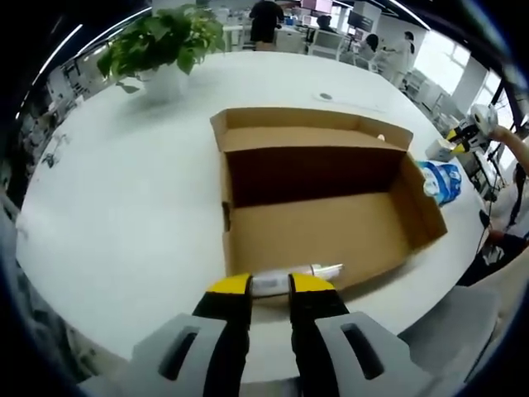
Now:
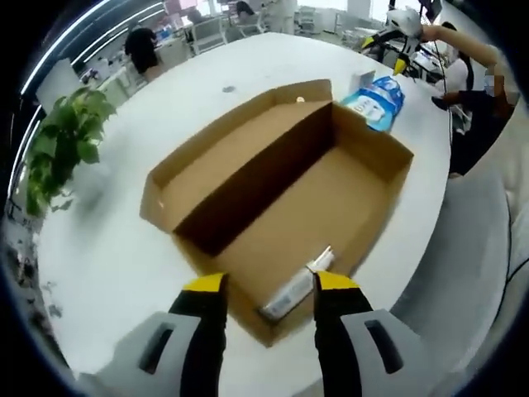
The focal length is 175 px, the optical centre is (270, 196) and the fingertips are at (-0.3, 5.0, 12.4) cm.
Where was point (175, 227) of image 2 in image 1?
[229, 151]
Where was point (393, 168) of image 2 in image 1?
[424, 239]
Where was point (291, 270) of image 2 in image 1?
[294, 262]
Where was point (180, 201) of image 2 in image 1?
[242, 141]
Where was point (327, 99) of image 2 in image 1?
[403, 148]
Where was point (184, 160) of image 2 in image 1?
[260, 121]
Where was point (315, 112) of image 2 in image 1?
[390, 149]
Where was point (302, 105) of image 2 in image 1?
[381, 142]
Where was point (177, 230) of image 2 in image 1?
[229, 154]
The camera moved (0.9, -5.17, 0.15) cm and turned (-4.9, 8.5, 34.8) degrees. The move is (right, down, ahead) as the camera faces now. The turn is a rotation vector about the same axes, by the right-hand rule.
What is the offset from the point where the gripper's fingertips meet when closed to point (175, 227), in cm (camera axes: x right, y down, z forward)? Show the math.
Match in image 1: (229, 151)
Lens distortion: too large to triangulate
Depth by eye ≈ 16.4 cm
Right of the camera ≈ -10.1 cm
Down from the camera ≈ 3.3 cm
From the fingertips = (right, down, depth) - fingertips = (-10.1, 3.3, 16.4) - (-0.3, 5.0, 12.4) = (-9.8, -1.7, 4.0) cm
Between the fingers? no
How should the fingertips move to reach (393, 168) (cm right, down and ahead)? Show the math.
Match in image 1: (424, 239)
Lens distortion: too large to triangulate
Depth by eye ≈ 22.4 cm
Right of the camera ≈ 19.5 cm
Down from the camera ≈ -4.5 cm
From the fingertips = (right, down, depth) - fingertips = (19.5, -4.5, 22.4) - (-0.3, 5.0, 12.4) = (19.8, -9.5, 10.0) cm
Between the fingers? no
